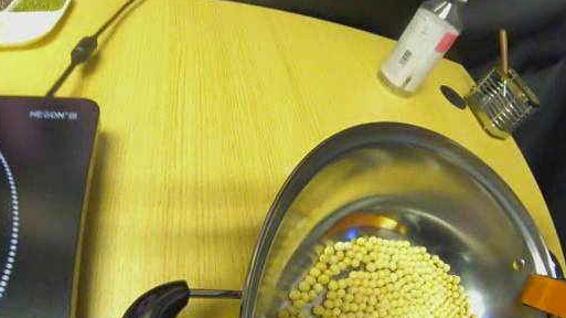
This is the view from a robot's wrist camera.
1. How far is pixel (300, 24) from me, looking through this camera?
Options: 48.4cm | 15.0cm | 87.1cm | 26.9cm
48.4cm
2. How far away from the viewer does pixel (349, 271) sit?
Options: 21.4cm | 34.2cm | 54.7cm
21.4cm
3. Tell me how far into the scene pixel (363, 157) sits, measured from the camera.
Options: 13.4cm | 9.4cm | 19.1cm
19.1cm
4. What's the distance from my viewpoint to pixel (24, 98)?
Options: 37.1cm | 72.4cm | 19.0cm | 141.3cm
19.0cm
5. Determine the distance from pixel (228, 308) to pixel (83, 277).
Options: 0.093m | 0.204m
0.093m
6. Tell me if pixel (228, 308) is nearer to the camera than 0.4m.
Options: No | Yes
Yes
